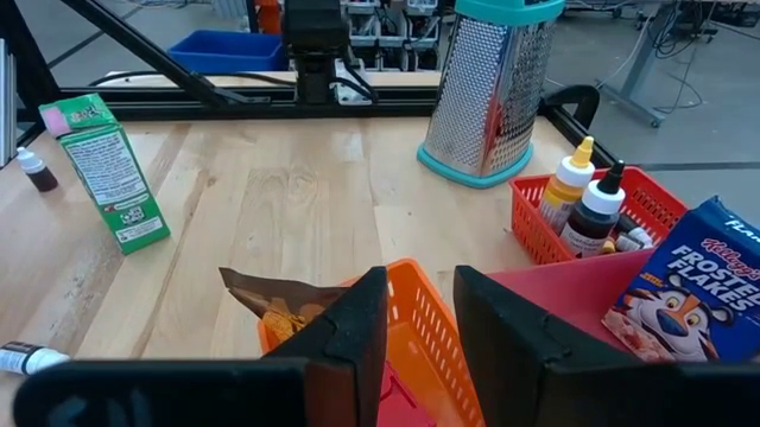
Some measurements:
**Is 40 centimeters more than the distance from the fingertips to the orange tray near <423, 355>?**
yes

**Relative to my gripper, is the brown packet on the left or the right?**
left

**Calculate the end-effector-frame translation, excluding approach, that aligns the gripper with the green box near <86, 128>. Use cm. Count right and up as positive.**
(-23.2, 1.7)

**How far is the brown packet beyond where the jaws currently end, along the gripper axis (cm)?**
6.5

**what is distance of the green box to the camera
Use cm.**
28.4

